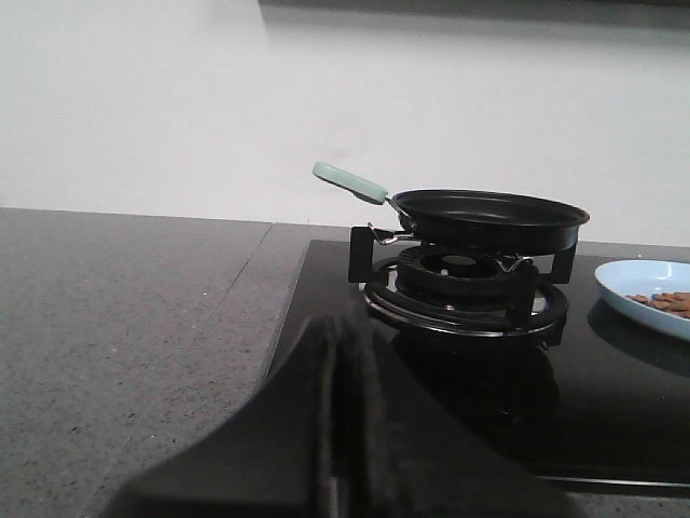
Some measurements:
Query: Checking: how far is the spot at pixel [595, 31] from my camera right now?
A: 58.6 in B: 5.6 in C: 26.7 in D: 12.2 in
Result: C: 26.7 in
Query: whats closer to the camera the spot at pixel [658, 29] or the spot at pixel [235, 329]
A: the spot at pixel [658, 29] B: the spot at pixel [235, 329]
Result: B: the spot at pixel [235, 329]
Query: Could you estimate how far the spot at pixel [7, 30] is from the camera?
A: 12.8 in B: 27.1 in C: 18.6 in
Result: B: 27.1 in
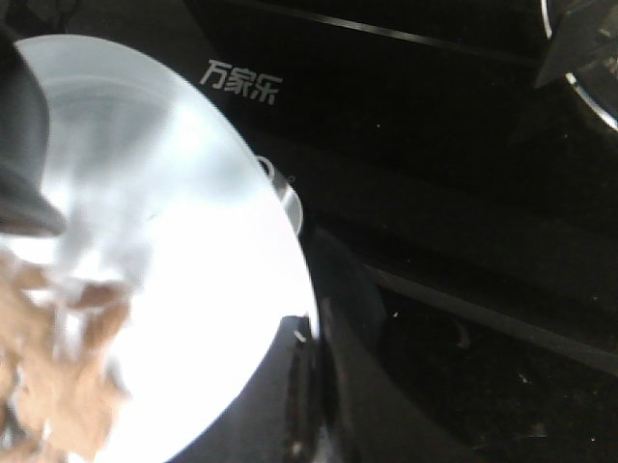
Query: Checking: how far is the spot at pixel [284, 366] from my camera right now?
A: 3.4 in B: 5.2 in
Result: A: 3.4 in
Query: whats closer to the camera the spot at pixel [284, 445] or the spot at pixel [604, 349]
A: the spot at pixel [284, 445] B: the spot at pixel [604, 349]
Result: A: the spot at pixel [284, 445]
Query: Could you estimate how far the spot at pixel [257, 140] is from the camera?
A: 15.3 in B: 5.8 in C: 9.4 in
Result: C: 9.4 in
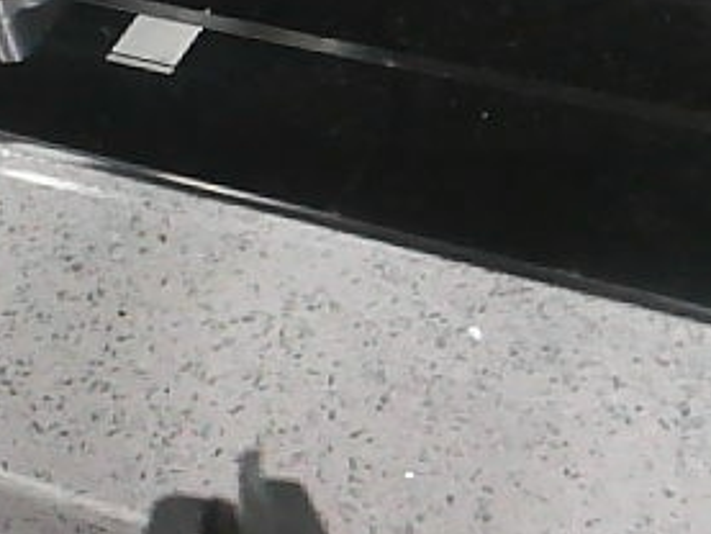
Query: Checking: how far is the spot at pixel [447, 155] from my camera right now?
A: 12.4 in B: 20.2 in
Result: A: 12.4 in
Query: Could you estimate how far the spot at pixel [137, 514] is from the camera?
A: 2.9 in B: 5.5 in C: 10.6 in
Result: C: 10.6 in
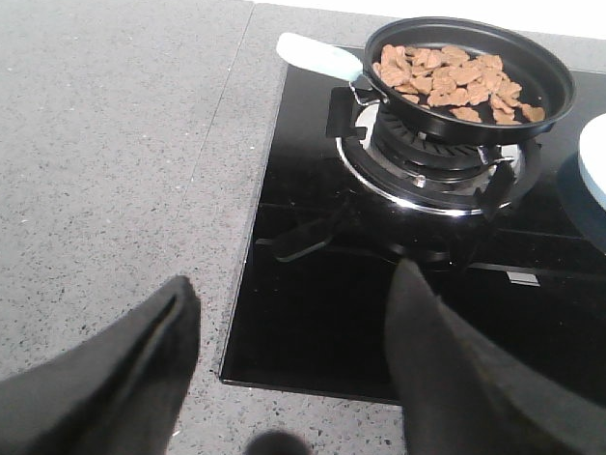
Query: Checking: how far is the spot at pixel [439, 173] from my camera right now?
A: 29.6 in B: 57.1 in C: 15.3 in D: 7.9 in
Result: C: 15.3 in
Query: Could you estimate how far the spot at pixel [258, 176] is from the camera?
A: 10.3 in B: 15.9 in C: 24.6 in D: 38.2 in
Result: B: 15.9 in
